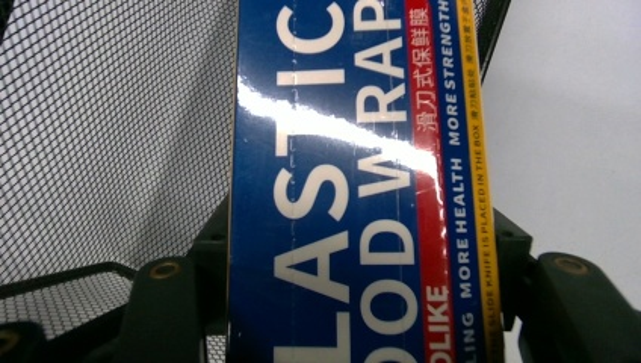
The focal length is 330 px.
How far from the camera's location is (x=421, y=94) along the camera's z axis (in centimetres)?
7.0

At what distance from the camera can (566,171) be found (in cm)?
18.4

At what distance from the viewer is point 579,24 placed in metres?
0.187

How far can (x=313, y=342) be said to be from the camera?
2.50 inches

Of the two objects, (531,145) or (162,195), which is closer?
(531,145)

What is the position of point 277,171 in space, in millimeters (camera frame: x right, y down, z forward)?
(-9, -2, 71)

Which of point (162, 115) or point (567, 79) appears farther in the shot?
point (162, 115)

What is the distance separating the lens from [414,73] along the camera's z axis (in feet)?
0.232

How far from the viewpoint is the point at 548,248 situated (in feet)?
0.600

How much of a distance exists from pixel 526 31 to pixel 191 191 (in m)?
0.231

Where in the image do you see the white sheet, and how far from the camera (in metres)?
(566, 114), 0.186 metres

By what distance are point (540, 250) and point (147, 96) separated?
0.268m

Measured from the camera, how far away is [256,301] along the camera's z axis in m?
0.066

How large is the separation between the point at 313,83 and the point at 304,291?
4.4cm

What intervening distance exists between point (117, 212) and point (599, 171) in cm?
30.2

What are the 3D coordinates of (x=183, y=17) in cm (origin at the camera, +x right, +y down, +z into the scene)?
(-9.4, -11.3, 22.6)

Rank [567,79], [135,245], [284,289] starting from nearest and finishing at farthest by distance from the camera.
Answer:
[284,289] < [567,79] < [135,245]

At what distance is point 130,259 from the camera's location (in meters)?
0.223
